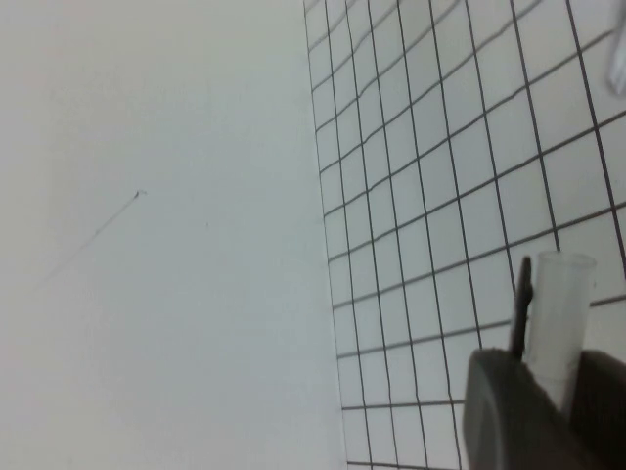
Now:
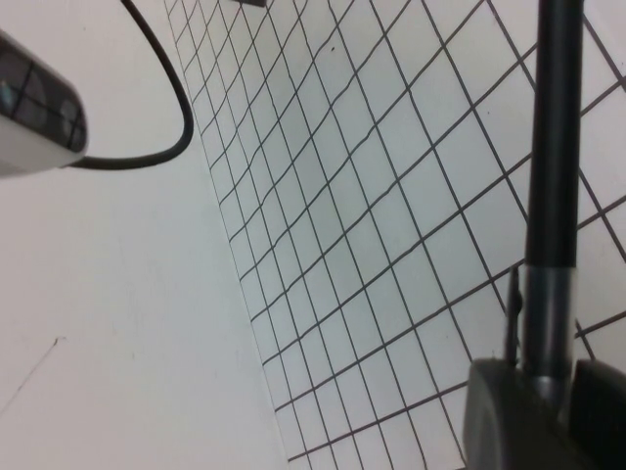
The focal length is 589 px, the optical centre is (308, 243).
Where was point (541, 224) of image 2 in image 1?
moved
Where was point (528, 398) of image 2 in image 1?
on the gripper
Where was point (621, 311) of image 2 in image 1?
out of view
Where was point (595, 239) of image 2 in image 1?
out of view
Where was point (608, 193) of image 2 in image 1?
out of view
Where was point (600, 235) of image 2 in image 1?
out of view
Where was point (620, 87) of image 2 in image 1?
out of view
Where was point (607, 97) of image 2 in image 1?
out of view
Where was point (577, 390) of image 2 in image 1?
on the gripper
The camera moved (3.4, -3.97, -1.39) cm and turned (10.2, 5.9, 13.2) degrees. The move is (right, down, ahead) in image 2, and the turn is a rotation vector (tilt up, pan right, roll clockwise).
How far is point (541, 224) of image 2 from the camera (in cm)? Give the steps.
In image 1: it moved, so can't triangulate
Estimated depth ≈ 11.8 cm
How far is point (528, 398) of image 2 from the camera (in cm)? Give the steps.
In image 1: it moves with the camera, so can't triangulate
Estimated depth ≈ 8.9 cm
